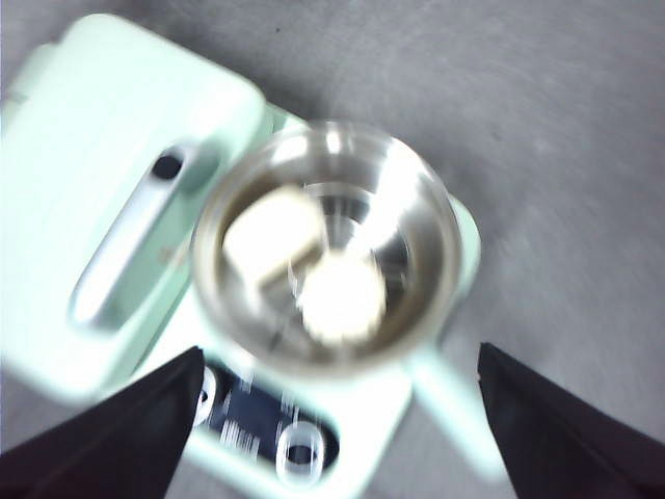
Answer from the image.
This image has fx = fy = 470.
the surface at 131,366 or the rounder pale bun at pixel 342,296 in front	The rounder pale bun at pixel 342,296.
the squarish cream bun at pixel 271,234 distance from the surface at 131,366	15.1 cm.
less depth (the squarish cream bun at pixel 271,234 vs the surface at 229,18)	The squarish cream bun at pixel 271,234.
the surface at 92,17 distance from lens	34.0 cm.
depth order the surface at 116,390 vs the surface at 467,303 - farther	The surface at 467,303.
